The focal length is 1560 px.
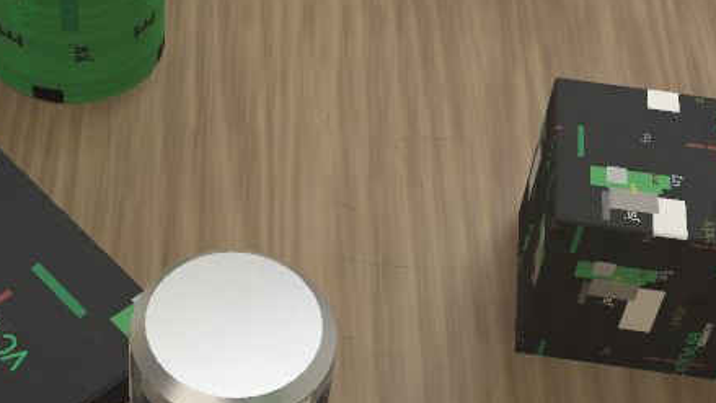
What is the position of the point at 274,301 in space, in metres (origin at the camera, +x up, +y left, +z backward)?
(-0.026, 0.021, -0.402)

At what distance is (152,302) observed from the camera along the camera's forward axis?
1.306ft

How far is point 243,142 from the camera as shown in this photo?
2.022ft

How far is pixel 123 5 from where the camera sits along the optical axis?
585mm

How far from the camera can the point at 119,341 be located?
0.53m

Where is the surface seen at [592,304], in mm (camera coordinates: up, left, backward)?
(-35, -80, -538)

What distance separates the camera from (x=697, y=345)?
0.55m

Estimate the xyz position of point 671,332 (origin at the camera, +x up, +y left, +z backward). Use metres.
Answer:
(-0.045, -0.108, -0.546)

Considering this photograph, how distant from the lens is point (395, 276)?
0.58 meters

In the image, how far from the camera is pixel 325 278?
1.894 feet

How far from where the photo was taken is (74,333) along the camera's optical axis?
1.739 ft

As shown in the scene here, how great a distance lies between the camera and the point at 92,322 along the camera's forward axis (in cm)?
53.4
